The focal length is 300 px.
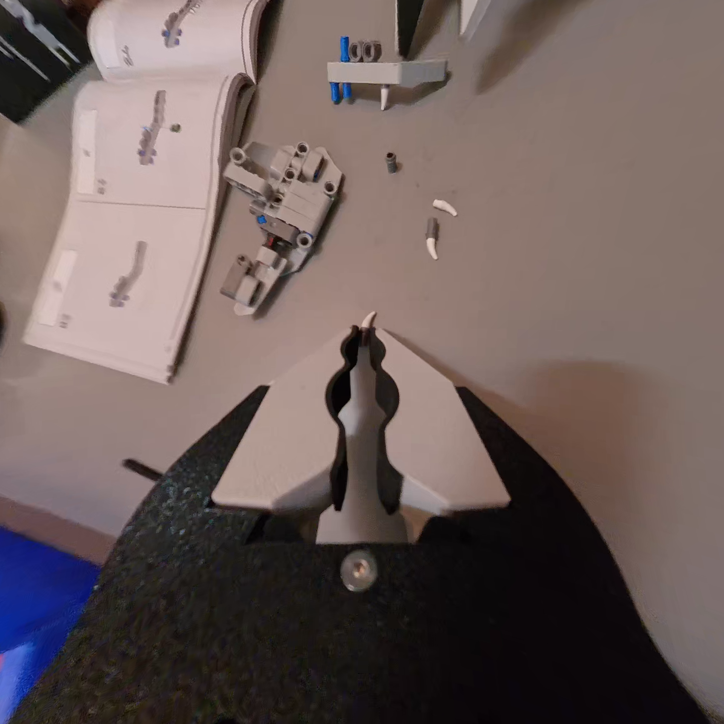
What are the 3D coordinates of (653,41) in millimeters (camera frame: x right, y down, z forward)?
(138, -152, 144)

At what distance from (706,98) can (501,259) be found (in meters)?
0.110

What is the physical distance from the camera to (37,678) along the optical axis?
0.389 ft

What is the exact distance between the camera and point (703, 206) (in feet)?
0.424

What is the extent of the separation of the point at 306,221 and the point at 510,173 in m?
0.105

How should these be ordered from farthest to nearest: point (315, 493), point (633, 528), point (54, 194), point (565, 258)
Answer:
1. point (54, 194)
2. point (565, 258)
3. point (633, 528)
4. point (315, 493)

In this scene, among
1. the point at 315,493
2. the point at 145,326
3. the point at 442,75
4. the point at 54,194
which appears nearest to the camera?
the point at 315,493

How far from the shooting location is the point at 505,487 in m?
0.067

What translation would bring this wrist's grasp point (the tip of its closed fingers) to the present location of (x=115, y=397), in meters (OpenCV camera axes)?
(-0.152, 0.036, 0.034)

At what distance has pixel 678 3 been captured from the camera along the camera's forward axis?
5.65 inches

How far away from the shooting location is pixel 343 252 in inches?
6.52

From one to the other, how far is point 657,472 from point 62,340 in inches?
12.94

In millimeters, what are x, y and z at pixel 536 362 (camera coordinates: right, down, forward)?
(78, 0, 136)

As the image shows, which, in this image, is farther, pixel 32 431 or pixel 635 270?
pixel 32 431

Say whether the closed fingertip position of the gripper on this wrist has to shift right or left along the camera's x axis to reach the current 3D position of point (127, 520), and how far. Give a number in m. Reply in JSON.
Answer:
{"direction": "left", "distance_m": 0.133}

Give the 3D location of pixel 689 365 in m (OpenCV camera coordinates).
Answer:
(0.132, 0.002, 0.122)

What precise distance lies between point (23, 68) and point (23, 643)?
35.6 centimetres

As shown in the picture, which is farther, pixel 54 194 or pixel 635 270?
pixel 54 194

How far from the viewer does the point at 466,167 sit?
0.512ft

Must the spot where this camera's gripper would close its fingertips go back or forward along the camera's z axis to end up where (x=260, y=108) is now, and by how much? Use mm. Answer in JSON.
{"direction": "forward", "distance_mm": 39}

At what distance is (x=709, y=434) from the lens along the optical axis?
117mm

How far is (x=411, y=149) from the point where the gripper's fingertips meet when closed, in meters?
0.105

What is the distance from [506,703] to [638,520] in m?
0.123

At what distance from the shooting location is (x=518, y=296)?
0.464 feet

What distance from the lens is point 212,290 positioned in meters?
0.181

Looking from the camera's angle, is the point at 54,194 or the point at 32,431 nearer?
the point at 32,431

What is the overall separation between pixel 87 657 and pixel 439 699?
0.161 feet
